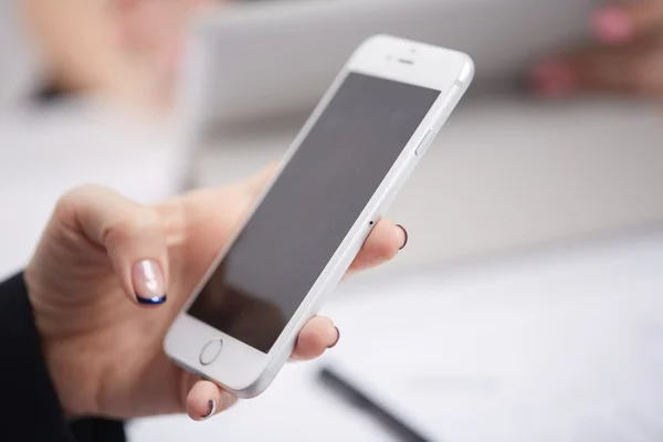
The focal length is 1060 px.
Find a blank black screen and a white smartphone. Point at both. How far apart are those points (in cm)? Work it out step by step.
Blank black screen: at (311, 208), depth ≈ 35.8 cm
White smartphone: at (317, 211), depth ≈ 35.4 cm
Offset across the image ≈ 0.3 cm
Depth offset = 35.8 − 35.4 = 0.4 cm
Total distance = √(offset across the image² + depth offset²) = √(0.3² + 0.4²) = 0.5 cm
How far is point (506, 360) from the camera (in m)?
0.392
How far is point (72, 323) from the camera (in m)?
0.372
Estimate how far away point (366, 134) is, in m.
0.360
